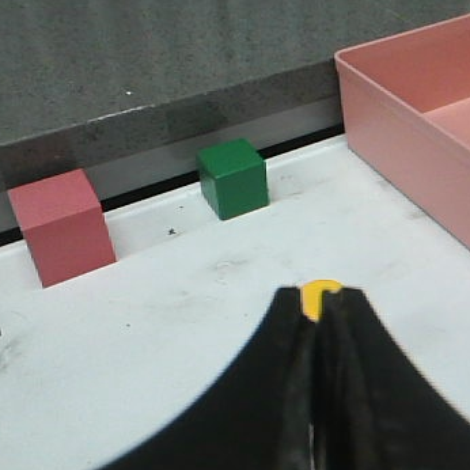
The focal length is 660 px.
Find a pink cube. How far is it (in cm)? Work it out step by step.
Position in the image: (59, 213)
Edges: (46, 179), (81, 273)
Span in the image = sqrt((81 - 46)^2 + (273 - 179)^2) = 100 px
Physical span: about 8.1 cm
Depth = focal length * physical span / span in the image = 660 * 8.1 / 100 = 53.5 cm
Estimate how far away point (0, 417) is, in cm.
43.6
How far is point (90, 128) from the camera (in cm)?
55.8
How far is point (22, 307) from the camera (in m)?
0.51
